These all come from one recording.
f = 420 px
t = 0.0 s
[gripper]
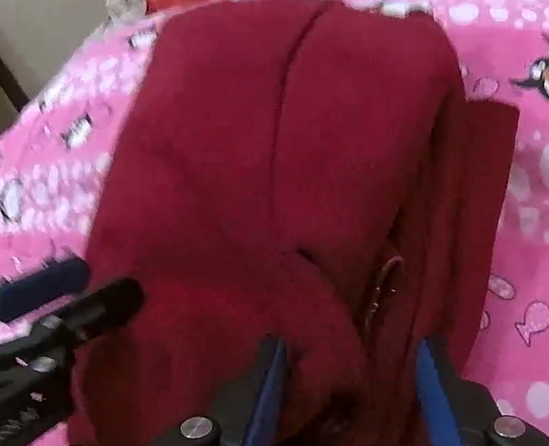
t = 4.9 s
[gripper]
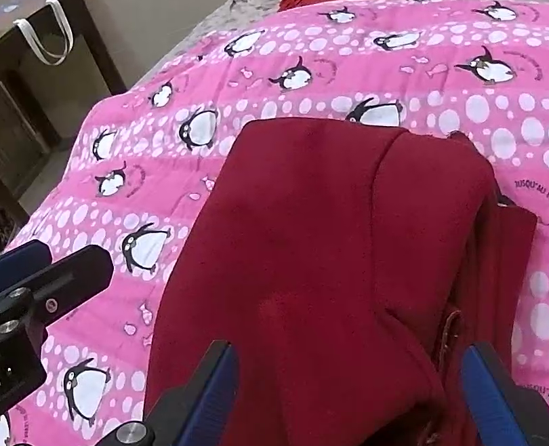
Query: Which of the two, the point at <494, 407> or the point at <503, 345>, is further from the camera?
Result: The point at <503, 345>.
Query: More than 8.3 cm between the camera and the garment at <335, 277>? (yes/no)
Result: Yes.
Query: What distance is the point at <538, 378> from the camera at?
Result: 17.5 cm.
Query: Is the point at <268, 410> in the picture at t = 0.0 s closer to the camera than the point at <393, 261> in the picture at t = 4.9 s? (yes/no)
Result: Yes.
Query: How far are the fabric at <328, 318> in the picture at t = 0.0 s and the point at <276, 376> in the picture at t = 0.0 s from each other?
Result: 2.9 cm.
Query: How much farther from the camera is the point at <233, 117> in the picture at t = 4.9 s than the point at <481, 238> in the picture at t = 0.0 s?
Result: 26.8 cm.
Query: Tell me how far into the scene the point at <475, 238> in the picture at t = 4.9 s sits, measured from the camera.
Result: 18.9 cm.
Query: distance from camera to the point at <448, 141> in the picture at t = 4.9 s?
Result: 22.6 cm.
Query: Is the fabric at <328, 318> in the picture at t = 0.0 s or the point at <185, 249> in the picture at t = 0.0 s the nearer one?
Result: The fabric at <328, 318> in the picture at t = 0.0 s.
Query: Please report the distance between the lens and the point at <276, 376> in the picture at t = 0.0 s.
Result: 9.5 cm.
